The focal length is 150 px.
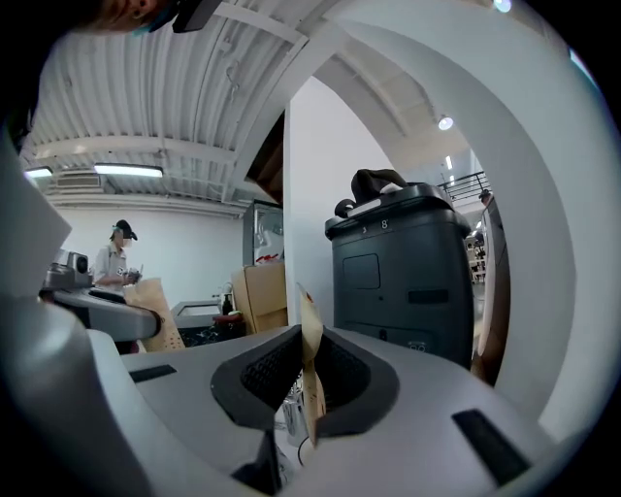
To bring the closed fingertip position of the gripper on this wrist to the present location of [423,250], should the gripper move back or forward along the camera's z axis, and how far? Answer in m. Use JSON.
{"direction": "forward", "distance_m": 0.258}

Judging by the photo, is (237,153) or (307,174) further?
(237,153)

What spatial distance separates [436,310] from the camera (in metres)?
0.321

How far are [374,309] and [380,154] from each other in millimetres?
2693

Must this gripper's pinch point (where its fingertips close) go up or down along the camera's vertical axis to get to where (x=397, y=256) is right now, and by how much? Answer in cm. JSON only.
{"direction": "up", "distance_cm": 3.7}

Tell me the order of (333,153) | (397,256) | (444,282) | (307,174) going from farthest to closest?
(333,153) → (307,174) → (397,256) → (444,282)

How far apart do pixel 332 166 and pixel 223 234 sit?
108.97 inches

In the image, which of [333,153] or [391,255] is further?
[333,153]

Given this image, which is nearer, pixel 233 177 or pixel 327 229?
pixel 327 229

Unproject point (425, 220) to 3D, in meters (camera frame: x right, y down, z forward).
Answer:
(0.338, -0.092, 0.366)

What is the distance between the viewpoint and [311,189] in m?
0.885

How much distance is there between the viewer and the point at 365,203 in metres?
0.448

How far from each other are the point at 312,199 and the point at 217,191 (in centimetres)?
264.7

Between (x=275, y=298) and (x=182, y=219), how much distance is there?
9.964ft

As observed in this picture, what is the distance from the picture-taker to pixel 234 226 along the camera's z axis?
306.3 cm

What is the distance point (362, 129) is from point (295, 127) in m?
1.695

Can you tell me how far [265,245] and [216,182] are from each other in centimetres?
184.6

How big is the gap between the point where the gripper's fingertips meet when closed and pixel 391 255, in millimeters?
418

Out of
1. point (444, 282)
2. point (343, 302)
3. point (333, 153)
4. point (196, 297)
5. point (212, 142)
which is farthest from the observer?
point (196, 297)

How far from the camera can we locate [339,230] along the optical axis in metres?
0.602

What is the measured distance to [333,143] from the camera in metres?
1.177

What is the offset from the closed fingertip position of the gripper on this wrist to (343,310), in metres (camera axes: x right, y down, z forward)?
(0.135, 0.186, 0.462)

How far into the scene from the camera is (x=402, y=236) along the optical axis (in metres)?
0.411

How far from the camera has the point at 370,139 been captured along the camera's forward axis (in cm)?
199.1

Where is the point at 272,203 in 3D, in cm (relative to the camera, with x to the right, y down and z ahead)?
(-47.3, -58.1, 167.8)

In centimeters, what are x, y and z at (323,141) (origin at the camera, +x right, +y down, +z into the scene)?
(10.3, -95.1, 108.3)

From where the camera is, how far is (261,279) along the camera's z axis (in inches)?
28.99
